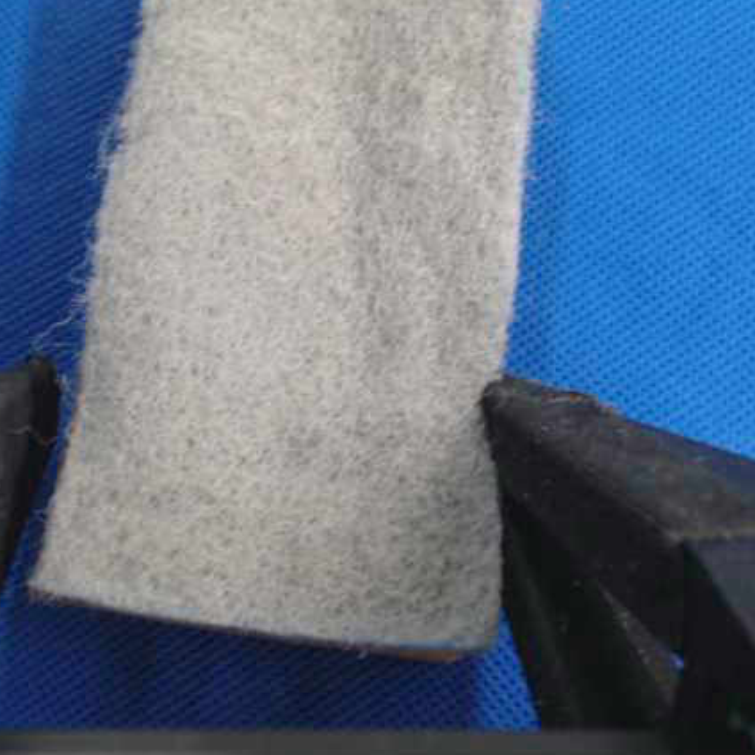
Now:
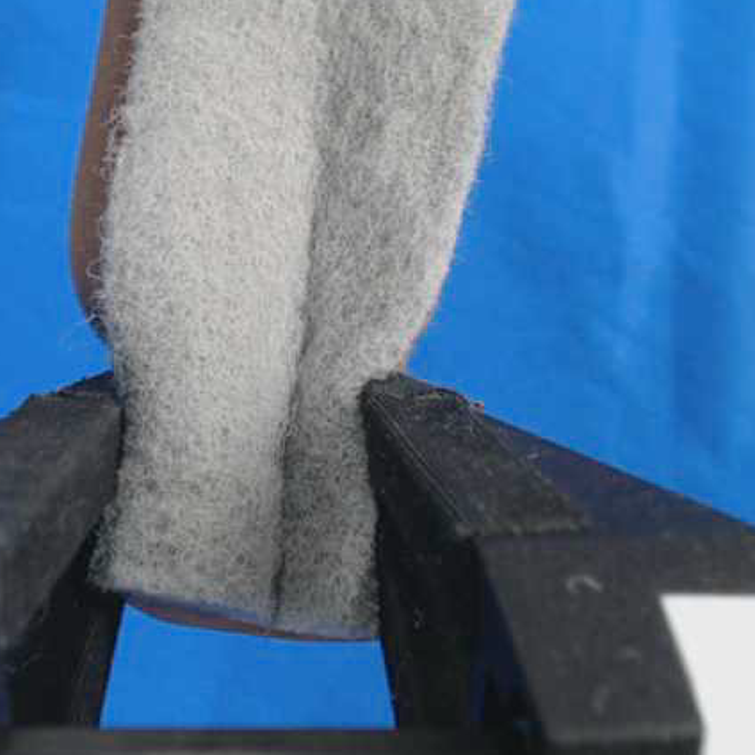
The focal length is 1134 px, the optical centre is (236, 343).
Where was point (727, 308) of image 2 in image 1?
out of view
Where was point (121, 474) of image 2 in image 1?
moved
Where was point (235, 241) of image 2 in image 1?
moved
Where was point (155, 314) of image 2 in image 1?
moved
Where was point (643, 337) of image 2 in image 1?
out of view
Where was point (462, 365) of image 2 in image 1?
out of view
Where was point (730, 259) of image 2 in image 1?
out of view
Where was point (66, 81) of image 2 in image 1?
out of view
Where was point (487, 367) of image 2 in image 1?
out of view
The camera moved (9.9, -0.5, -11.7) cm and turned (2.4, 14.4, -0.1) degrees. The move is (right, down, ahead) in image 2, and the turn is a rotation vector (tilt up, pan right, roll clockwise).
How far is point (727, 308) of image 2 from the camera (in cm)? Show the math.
In image 1: out of view, so can't triangulate
Estimated depth ≈ 28.9 cm
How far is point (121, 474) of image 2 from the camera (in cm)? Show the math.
In image 1: it moved, so can't triangulate
Estimated depth ≈ 12.6 cm
